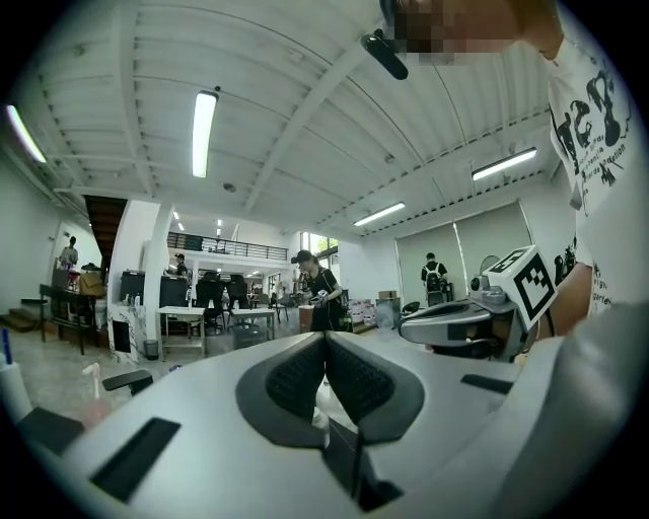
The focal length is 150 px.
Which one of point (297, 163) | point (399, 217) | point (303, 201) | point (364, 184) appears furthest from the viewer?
point (399, 217)

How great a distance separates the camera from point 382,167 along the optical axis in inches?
91.55

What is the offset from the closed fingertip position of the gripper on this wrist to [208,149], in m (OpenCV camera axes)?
(-1.365, -1.318, 1.207)

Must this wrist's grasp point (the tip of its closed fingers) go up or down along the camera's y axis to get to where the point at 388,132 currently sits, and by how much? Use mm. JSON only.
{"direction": "up", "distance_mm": 1723}

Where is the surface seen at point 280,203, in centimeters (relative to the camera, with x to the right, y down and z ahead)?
(-100.3, -123.5, 332.5)

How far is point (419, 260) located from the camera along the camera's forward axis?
4.36 m

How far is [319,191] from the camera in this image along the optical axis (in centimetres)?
297.2

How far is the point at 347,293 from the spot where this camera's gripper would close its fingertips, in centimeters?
640.3

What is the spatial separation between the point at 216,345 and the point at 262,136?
361.4 cm

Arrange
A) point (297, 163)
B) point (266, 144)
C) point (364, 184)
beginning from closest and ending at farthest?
point (266, 144) < point (297, 163) < point (364, 184)

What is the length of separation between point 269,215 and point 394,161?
299.8 cm

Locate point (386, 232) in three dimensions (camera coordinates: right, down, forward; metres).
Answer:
(2.220, -0.870, 5.171)

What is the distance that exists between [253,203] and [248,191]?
258mm

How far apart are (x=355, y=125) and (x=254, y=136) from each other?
131.2 cm

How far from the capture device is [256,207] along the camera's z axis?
338.1 centimetres

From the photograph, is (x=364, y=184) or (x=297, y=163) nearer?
(x=297, y=163)

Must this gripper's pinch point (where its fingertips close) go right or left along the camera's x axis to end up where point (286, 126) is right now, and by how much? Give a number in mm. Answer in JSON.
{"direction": "left", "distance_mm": 460}

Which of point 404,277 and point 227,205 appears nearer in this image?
point 227,205

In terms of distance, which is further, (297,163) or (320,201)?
(320,201)

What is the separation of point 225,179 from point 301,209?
1.85 meters

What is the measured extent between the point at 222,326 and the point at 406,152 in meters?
4.91

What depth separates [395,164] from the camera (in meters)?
2.23

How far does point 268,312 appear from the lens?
2.78 metres

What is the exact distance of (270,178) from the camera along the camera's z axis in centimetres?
248.8

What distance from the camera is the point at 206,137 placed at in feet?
3.77

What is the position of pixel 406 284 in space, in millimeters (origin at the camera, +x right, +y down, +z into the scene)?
(2662, 890, 4597)

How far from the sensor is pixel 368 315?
4.90m
